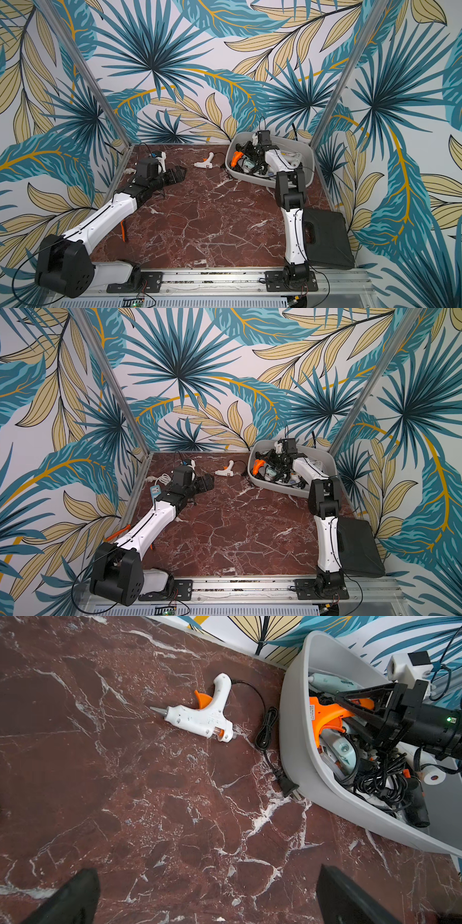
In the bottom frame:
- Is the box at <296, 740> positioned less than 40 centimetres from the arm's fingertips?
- yes
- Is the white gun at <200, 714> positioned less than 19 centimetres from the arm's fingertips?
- no
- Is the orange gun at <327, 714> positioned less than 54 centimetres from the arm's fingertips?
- yes
